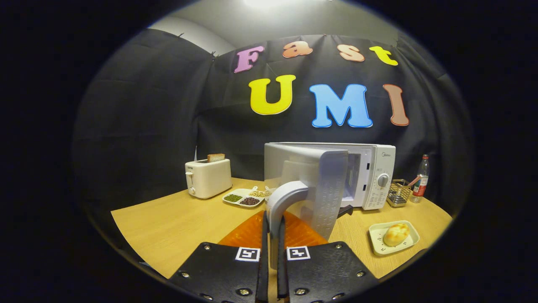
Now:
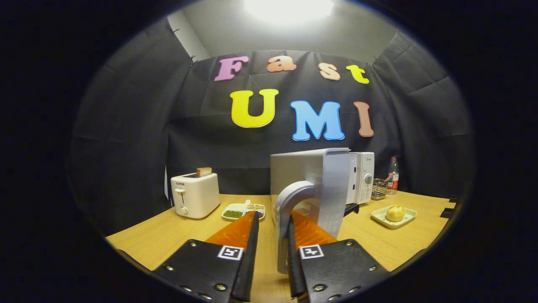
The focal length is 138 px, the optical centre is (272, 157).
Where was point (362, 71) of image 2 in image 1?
[388, 53]
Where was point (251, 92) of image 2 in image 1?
[268, 80]
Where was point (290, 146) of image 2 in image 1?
[310, 133]
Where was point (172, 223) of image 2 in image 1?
[180, 201]
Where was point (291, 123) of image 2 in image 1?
[311, 108]
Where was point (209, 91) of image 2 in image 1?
[230, 83]
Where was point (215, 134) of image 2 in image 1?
[237, 123]
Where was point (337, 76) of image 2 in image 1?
[360, 57]
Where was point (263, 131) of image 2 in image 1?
[282, 118]
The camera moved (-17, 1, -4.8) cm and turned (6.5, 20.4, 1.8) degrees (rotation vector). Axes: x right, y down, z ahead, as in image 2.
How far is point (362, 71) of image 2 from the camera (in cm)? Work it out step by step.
In image 1: (388, 53)
Lens distortion: too large to triangulate
Depth by eye: about 83.2 cm
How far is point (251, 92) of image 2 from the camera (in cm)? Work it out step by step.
In image 1: (268, 80)
Lens distortion: too large to triangulate
Depth by eye: about 81.4 cm
